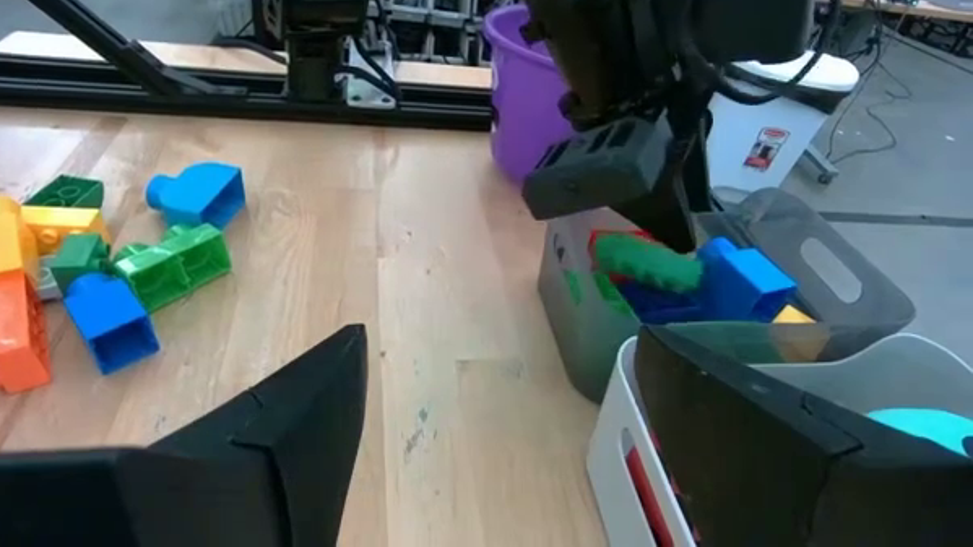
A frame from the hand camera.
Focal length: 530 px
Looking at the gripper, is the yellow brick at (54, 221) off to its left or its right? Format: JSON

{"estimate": "left"}

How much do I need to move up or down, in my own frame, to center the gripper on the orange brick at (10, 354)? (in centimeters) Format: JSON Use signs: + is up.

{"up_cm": -8.2}

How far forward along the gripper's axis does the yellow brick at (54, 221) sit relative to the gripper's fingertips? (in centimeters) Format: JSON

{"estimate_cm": 22.3}

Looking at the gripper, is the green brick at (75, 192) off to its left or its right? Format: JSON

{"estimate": "left"}

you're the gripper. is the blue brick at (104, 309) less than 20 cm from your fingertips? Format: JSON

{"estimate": false}

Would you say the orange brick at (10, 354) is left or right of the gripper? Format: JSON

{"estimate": "left"}

